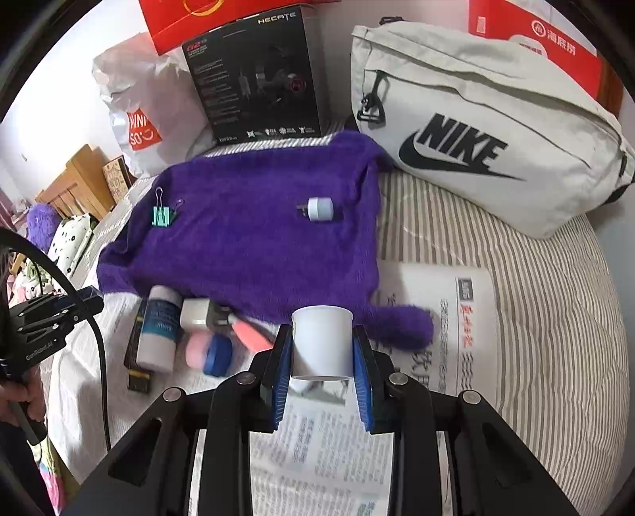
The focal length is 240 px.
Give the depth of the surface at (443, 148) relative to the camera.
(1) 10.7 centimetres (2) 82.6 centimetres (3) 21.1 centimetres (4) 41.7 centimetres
(3)
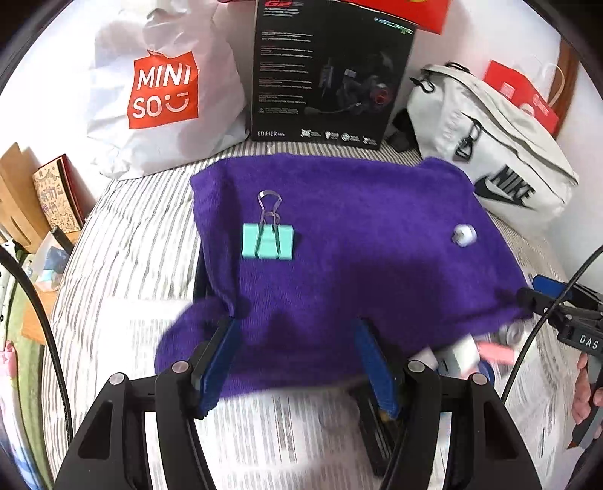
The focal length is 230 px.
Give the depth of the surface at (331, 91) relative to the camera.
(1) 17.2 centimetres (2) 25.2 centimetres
(2)
